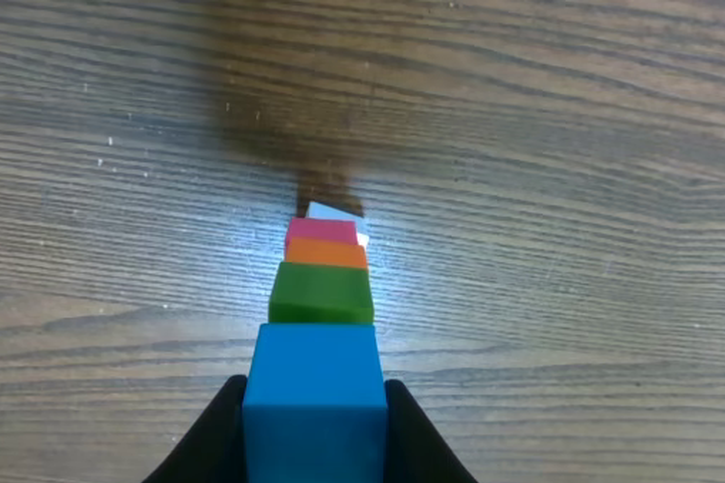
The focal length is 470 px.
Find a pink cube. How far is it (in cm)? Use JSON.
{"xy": [332, 230], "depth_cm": 16.7}
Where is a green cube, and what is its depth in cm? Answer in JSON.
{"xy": [322, 292], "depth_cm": 12.2}
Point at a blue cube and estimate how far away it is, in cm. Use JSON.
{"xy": [316, 403], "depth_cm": 8.1}
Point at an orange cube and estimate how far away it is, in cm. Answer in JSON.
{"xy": [312, 251], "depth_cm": 14.3}
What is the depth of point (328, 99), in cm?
19.4
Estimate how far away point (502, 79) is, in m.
0.190
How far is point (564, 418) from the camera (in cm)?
24.8
